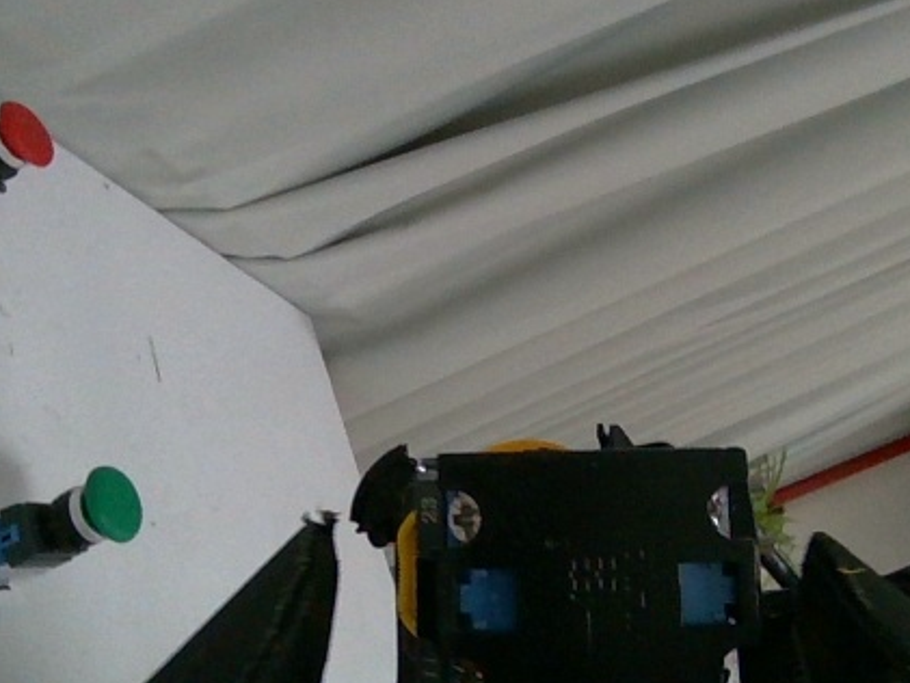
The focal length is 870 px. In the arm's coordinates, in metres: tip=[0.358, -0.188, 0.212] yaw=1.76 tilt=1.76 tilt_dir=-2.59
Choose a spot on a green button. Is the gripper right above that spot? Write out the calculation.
Green button: at (78, 515)
Spot straight below the gripper: (554, 526)
Gap right in the image ≈ -0.006 m
Gap up in the image ≈ 0.289 m
Image right, in the arm's axes = (cos(yaw), sin(yaw)) = (cos(1.76), sin(1.76)) = (-0.188, 0.982)
Image up, in the arm's axes = (-sin(yaw), cos(yaw)) = (-0.982, -0.188)
Move = gap right × image right + gap up × image up = -0.006 × (-0.188, 0.982) + 0.289 × (-0.982, -0.188) = (-0.283, -0.060) m
Goal = tip + move = (0.358, -0.188) + (-0.283, -0.060) = (0.075, -0.248) m
Length of the move = √((-0.283)² + (-0.060)²) = 0.289 m
Lined up (within 0.02 m)? 0.289 ≥ 0.02, so no
